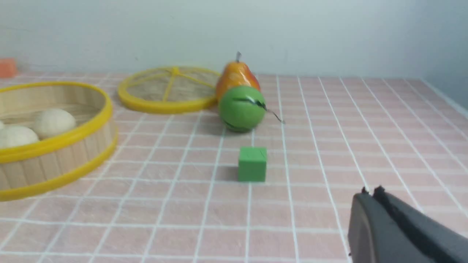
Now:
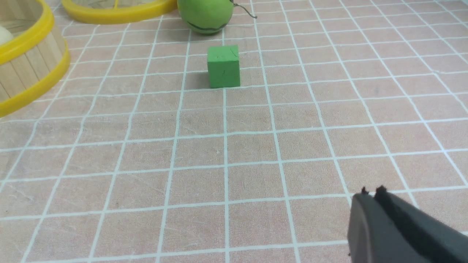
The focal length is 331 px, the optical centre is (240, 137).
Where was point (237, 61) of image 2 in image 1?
[264, 162]
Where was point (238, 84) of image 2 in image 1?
[263, 180]
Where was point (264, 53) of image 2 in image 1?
[289, 154]
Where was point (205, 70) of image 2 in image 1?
[235, 164]
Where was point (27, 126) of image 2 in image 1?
[71, 203]
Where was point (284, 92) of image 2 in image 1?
[305, 192]
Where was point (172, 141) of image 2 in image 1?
[198, 229]
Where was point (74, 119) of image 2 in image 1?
[113, 200]
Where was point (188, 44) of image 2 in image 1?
[222, 138]
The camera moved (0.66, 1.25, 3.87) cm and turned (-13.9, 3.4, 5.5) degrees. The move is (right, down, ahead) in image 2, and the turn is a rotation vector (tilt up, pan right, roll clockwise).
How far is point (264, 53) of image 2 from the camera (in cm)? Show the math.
Same point in image 1: (289, 154)
Lens distortion: small
With the camera's turn undone = (289, 154) rotated by (13.9, -3.4, -5.5) degrees = (267, 69)
Parallax in y = 69 − 53 = 16 px
Pixels from centre = 69 − 137 = -68 px
Depth = (focal length × move down − pixels from centre × move ahead) ÷ parallax = (331 × 1.25 − (-68) × 3.87) ÷ 16 = (413.75 − (-263.16)) ÷ 16 = 676.91 ÷ 16 = 42.3 cm
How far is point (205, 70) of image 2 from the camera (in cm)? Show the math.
Same point in image 1: (235, 164)
Lens distortion: small
With the camera's turn undone = (235, 164) rotated by (13.9, -3.4, -5.5) degrees = (214, 85)
Parallax in y = 85 − 70 = 15 px
Pixels from centre = 85 − 137 = -52 px
Depth = (focal length × move down − pixels from centre × move ahead) ÷ parallax = (331 × 1.25 − (-52) × 3.87) ÷ 15 = (413.75 − (-201.24)) ÷ 15 = 614.99 ÷ 15 = 41.0 cm
